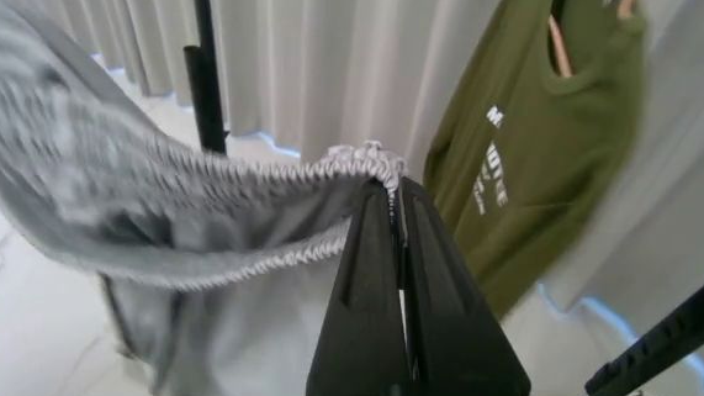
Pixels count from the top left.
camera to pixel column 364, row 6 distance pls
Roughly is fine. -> 1110 millimeters.
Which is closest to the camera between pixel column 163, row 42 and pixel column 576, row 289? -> Pixel column 576, row 289.
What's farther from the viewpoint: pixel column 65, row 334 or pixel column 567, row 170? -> Pixel column 65, row 334.
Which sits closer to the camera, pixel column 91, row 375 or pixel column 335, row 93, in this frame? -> Pixel column 91, row 375.
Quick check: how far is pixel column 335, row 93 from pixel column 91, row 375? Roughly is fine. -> 1031 millimeters.
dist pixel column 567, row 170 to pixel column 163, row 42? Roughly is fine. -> 1741 millimeters.
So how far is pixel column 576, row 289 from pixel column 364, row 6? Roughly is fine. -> 1015 millimeters.
